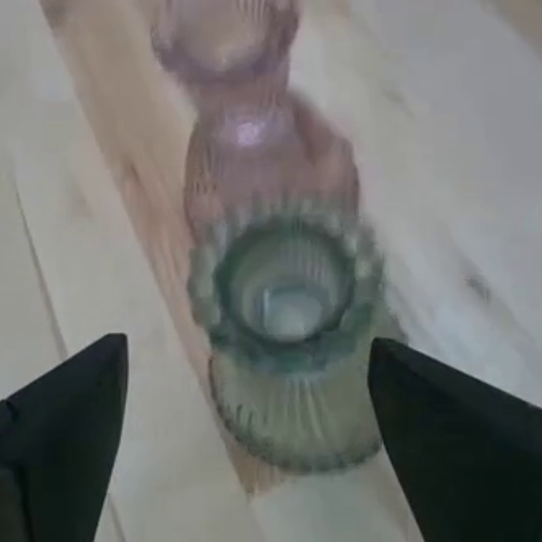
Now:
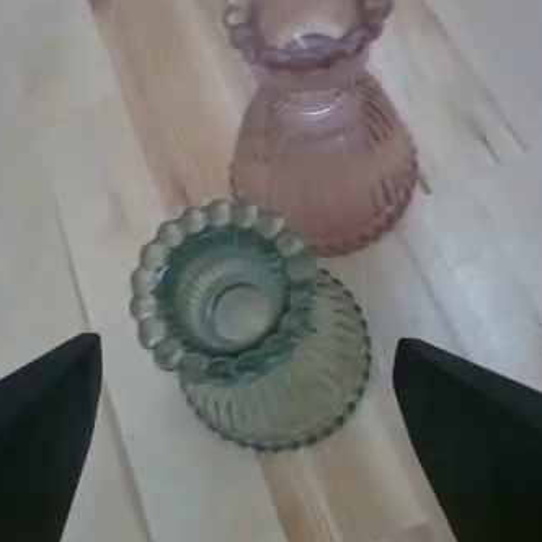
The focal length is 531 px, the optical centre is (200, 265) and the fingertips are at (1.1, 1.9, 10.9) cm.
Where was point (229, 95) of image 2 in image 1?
[177, 96]
